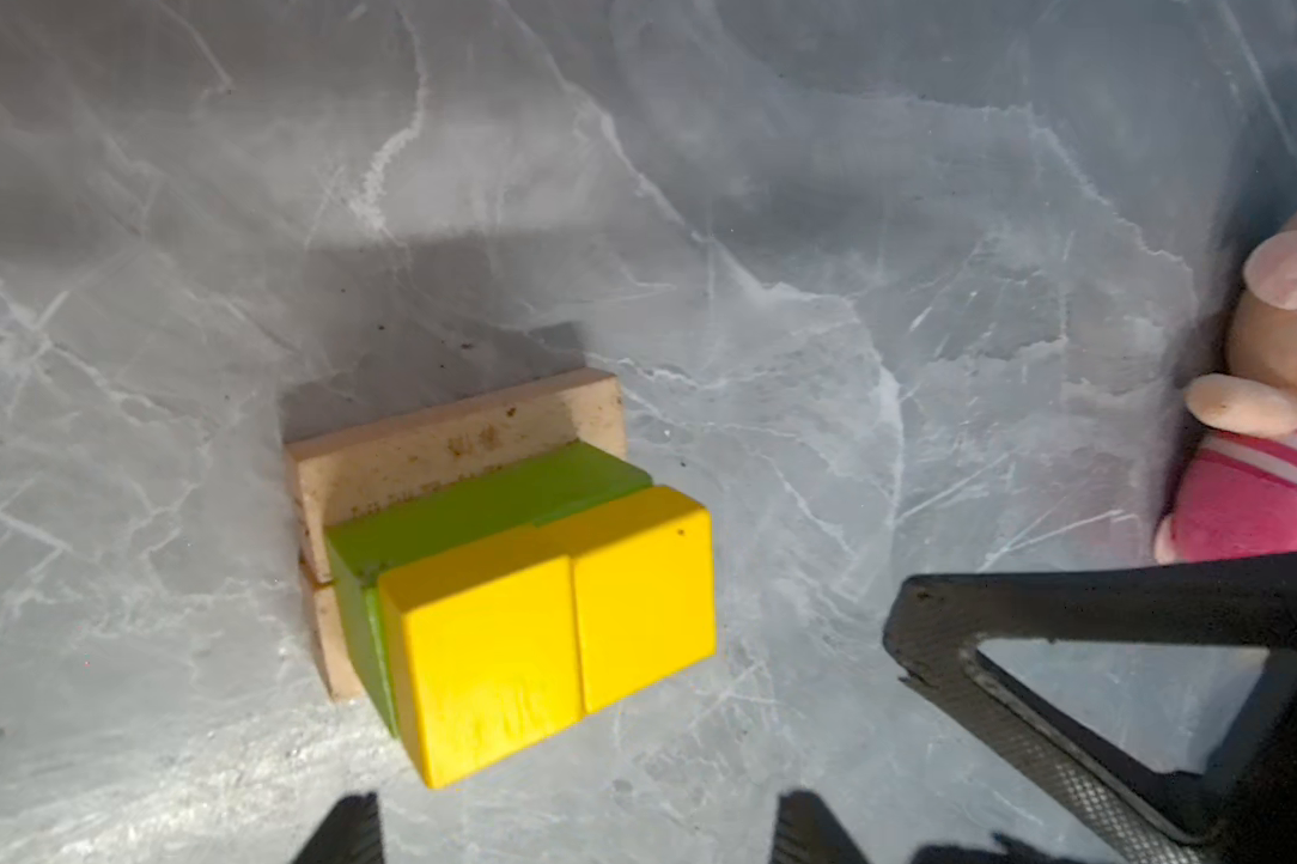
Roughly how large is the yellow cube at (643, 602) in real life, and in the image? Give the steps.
Real span ≈ 3.2 cm
Opposite edges: (619, 500), (662, 678)
Span in pixels = sqrt((662 - 619)^2 + (678 - 500)^2) = 183 px
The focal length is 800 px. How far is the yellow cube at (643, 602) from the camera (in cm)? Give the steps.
Distance = focal length * real span / span in pixels = 800 * 3.2 / 183 = 14.0 cm
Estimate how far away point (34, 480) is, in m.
0.146
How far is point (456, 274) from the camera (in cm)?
18.1
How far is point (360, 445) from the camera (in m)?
0.162
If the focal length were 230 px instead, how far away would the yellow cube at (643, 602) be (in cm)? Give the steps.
Distance = focal length * real span / span in pixels = 230 * 3.2 / 183 = 4.0 cm
